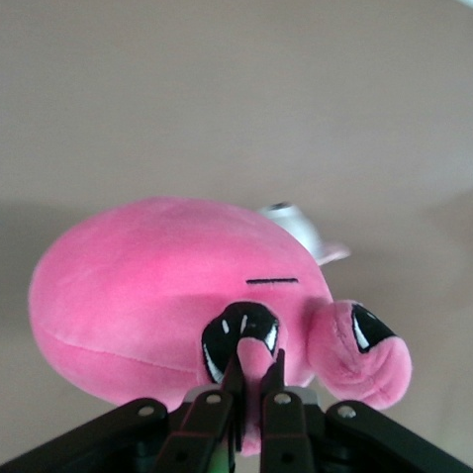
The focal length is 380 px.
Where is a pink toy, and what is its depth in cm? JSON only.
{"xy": [160, 287], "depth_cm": 18.0}
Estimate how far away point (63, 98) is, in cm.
44.8
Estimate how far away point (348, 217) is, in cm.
66.1
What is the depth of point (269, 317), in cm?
15.6
